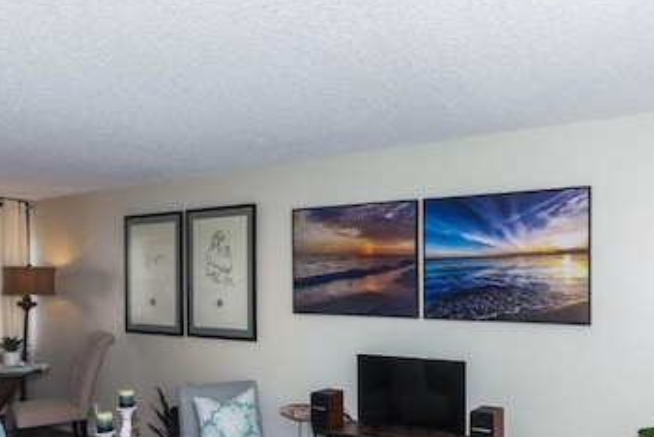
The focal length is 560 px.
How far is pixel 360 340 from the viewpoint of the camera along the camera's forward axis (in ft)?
12.9

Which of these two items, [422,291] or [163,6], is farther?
[422,291]

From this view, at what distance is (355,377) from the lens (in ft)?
12.8

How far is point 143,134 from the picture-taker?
3.65 m

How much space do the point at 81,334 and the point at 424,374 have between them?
3.94 m

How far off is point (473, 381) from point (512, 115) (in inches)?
63.6

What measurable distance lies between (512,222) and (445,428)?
131 centimetres

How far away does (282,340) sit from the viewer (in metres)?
4.36

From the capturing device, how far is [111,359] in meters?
5.57

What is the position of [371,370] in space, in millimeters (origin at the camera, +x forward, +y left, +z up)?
(3587, -300, -997)

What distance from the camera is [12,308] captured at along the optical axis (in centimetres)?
619

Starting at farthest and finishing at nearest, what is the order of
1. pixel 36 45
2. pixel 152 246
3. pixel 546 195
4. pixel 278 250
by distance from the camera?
pixel 152 246 > pixel 278 250 > pixel 546 195 > pixel 36 45

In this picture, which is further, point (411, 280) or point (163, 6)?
point (411, 280)

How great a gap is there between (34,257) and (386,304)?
14.4 ft

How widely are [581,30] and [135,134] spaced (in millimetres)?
2621

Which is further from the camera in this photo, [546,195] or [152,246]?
[152,246]

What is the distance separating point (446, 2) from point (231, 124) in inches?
70.1

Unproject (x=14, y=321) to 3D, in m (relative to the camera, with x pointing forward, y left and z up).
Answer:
(6.21, 3.26, -1.12)

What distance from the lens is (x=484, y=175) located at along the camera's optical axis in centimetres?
350

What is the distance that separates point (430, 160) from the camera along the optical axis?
12.2 ft

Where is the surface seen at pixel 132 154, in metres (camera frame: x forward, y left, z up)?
(4.20, 1.34, 0.42)

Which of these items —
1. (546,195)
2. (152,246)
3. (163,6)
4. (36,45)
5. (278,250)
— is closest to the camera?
(163,6)

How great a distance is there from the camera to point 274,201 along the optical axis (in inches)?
177
